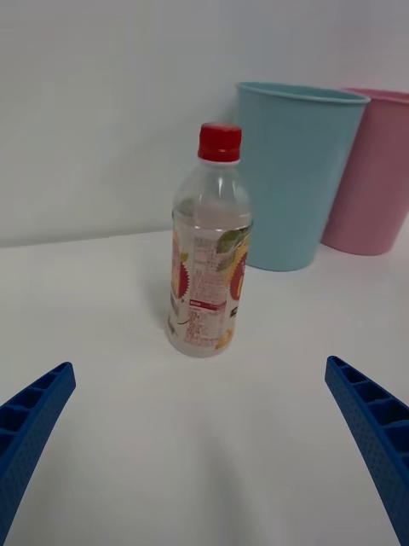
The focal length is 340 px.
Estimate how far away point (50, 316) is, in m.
0.36
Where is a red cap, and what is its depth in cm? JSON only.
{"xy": [219, 142], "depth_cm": 23.7}
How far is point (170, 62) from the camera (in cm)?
42.3
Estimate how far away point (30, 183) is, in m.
0.44
